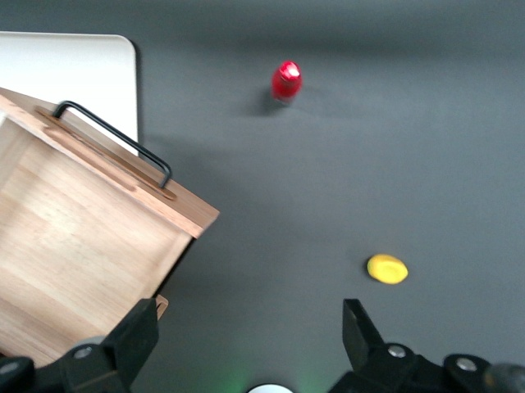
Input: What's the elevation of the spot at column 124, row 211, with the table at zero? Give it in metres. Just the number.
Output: 0.210
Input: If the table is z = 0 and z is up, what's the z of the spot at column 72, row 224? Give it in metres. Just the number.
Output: 0.209
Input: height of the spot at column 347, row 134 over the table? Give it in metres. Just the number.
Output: 0.000
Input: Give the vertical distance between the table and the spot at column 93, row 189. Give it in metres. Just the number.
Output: 0.209
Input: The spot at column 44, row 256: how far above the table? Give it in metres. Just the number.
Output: 0.210
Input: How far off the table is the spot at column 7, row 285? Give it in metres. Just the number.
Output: 0.211
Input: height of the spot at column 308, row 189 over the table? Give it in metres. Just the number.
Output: 0.000
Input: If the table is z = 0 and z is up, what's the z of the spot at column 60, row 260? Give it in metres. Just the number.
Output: 0.210
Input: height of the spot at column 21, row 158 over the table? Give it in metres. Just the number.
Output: 0.208
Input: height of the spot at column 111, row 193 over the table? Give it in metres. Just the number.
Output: 0.210
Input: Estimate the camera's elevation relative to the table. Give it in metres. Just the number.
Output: 0.668
